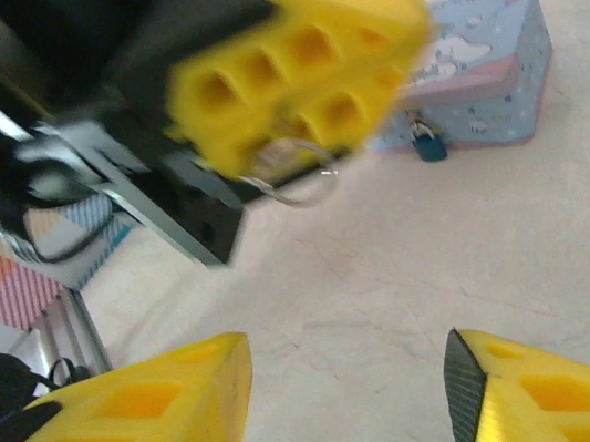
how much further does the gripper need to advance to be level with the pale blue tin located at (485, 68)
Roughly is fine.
about 0.26 m
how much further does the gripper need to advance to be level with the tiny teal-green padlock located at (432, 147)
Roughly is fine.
about 0.30 m
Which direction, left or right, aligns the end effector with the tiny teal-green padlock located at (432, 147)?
right
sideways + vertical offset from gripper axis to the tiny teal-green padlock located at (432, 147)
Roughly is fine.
right 0.08 m, down 0.07 m
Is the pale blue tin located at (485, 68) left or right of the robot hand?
right
